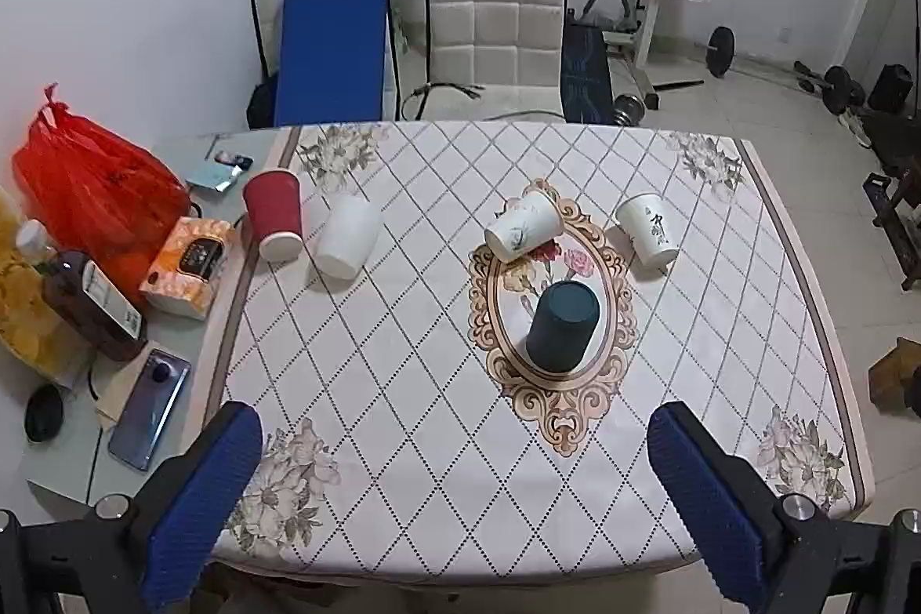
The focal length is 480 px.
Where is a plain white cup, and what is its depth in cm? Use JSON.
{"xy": [354, 222], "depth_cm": 60.3}
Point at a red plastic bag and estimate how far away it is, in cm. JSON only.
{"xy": [102, 194], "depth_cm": 52.7}
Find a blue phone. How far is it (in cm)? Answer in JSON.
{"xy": [132, 441], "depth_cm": 47.5}
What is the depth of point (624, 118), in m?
1.818
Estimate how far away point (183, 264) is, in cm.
57.7
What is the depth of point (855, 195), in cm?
175.3
